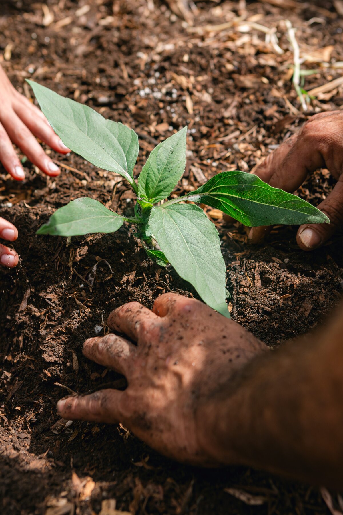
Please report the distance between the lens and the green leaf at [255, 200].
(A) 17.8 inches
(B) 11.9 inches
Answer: B
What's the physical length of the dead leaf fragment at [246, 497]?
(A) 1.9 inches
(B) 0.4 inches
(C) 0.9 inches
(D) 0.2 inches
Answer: C
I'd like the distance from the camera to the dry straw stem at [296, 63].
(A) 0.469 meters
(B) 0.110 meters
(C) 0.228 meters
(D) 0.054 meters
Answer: A
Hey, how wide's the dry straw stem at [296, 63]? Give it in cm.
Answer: 0.6 centimeters.
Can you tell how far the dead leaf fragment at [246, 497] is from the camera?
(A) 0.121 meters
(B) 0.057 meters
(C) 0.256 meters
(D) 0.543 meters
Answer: C
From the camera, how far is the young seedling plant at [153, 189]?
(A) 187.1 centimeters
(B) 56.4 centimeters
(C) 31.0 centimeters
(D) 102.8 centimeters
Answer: C
